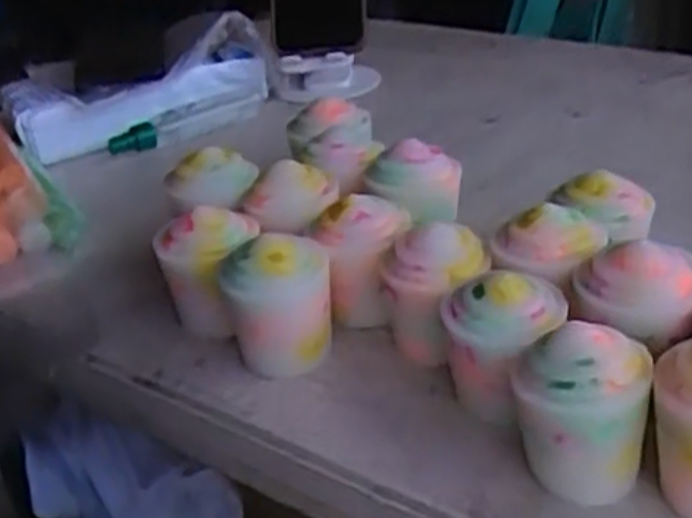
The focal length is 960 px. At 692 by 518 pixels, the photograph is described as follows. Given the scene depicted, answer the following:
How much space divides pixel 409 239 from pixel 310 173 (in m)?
0.094

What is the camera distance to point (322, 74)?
2.854ft

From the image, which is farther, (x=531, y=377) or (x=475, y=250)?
(x=475, y=250)

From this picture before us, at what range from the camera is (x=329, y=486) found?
0.455 meters

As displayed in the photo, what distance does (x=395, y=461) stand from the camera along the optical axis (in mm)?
447

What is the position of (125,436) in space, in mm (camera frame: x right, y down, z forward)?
(-207, 167, 908)

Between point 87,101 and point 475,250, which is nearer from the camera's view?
point 475,250

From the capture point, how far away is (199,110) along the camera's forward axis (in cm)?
84.2

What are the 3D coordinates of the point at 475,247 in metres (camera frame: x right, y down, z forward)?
(0.065, -0.006, 0.485)

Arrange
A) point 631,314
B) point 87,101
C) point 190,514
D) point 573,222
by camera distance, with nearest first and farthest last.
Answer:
point 631,314, point 573,222, point 87,101, point 190,514

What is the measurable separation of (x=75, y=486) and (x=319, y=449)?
51.5 centimetres

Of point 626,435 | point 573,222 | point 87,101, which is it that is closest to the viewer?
point 626,435

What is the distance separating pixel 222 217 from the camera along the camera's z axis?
53.9 cm

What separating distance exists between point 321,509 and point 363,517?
1.19 inches

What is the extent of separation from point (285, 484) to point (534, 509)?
0.440 feet

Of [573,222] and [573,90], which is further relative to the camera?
[573,90]

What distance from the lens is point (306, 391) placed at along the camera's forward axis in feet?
1.655

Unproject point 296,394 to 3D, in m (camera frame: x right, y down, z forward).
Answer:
(-0.026, 0.071, 0.503)

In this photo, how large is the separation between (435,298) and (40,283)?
11.60 inches

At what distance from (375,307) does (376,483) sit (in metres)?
0.120

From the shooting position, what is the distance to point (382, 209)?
52.8 cm

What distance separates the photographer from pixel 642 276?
0.424 m

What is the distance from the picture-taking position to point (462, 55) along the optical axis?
0.960 metres
